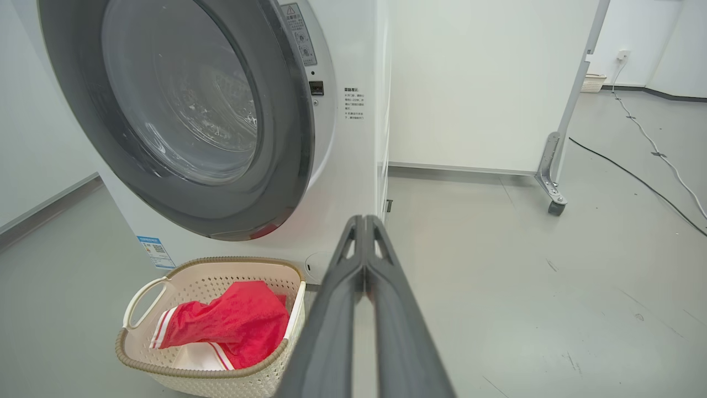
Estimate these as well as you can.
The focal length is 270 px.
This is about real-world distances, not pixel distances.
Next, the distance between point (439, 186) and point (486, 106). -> 0.323 m
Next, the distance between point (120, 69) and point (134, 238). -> 0.603 m
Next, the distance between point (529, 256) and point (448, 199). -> 0.321 m
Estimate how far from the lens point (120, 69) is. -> 0.423 m
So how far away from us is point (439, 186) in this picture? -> 1.058 m
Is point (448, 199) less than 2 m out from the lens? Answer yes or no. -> yes
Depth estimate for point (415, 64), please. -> 0.849 m
